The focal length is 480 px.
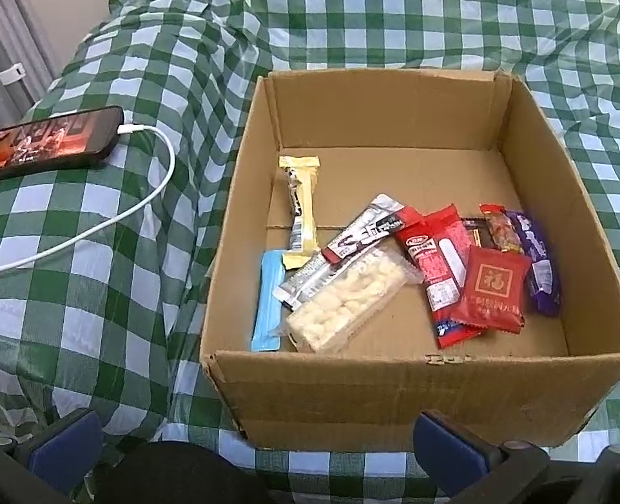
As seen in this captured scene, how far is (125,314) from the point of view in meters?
0.351

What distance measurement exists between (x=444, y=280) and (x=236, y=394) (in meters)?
0.202

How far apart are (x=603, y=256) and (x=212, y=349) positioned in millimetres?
282

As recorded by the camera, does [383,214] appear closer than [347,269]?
No

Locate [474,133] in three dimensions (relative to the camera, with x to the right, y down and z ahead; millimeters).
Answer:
(191, -139, 522)

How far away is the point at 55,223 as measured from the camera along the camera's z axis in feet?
1.092

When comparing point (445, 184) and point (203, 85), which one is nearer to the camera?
point (445, 184)

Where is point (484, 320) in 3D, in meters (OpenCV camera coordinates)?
(0.135, 0.050, 0.351)

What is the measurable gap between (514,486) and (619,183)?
0.593 m

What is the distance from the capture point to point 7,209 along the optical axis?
1.099 ft

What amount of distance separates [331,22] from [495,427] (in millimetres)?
630

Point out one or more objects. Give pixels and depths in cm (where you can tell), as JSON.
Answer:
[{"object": "white charging cable", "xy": [97, 229]}, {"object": "blue bar", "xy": [269, 299], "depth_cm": 41.2}, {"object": "red square packet", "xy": [494, 289], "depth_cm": 36.0}, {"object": "phone", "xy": [43, 144], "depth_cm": 37.8}, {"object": "purple bar", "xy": [536, 270], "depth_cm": 38.6}, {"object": "yellow bar", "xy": [301, 209], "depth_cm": 44.3}]

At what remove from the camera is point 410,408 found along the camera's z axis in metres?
0.296

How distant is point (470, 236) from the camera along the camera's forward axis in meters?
0.433

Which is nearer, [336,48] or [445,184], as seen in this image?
[445,184]

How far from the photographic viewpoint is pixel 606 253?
0.298m

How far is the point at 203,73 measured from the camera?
578mm

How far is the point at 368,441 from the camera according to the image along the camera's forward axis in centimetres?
33.6
